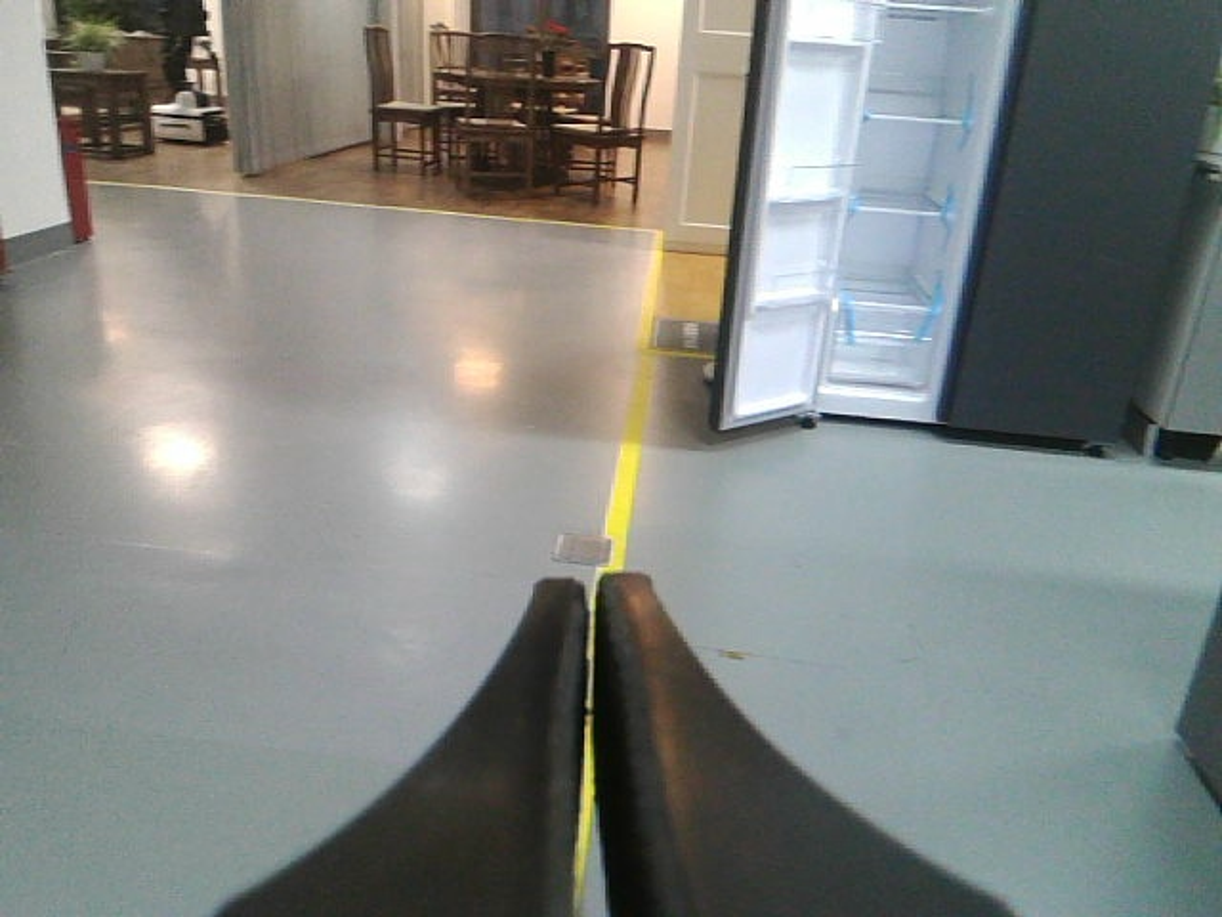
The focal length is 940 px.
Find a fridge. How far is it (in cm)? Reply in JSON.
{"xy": [927, 170], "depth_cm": 295.6}
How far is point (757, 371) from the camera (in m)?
2.532
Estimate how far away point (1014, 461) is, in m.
2.597
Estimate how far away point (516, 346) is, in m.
3.301
